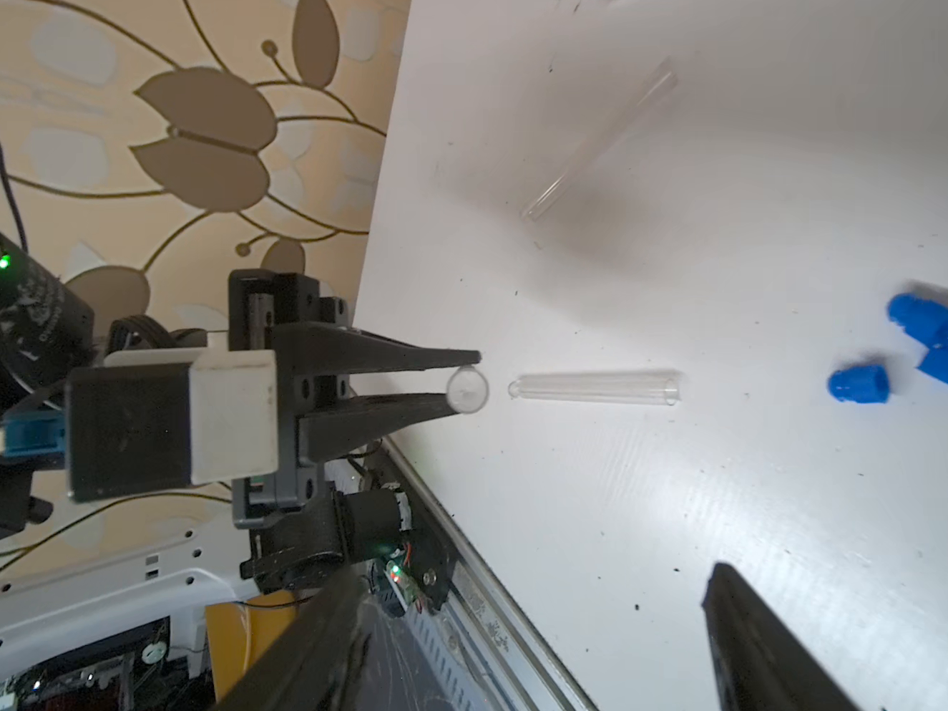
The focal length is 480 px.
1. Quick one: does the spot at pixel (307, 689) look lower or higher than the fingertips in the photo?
In the photo, the spot at pixel (307, 689) appears lower than the fingertips.
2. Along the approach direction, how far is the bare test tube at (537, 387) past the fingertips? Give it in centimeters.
Looks like 24.9 centimeters.
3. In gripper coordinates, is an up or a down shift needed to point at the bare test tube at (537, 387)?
Go down.
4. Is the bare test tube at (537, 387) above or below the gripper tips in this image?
In the image, the bare test tube at (537, 387) is above the gripper tips.
